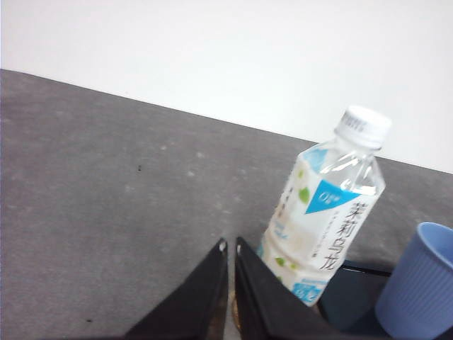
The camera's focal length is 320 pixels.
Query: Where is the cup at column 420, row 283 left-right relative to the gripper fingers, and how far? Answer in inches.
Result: Right 6.8 inches
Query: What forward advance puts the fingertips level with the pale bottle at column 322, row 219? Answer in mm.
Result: About 85 millimeters
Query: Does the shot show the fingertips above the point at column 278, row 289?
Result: Yes
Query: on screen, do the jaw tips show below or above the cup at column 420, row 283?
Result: Above
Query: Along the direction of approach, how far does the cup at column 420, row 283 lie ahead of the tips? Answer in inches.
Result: About 5.4 inches
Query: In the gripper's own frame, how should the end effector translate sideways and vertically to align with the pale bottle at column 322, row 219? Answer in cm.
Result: Right 5.9 centimeters; down 3.5 centimeters
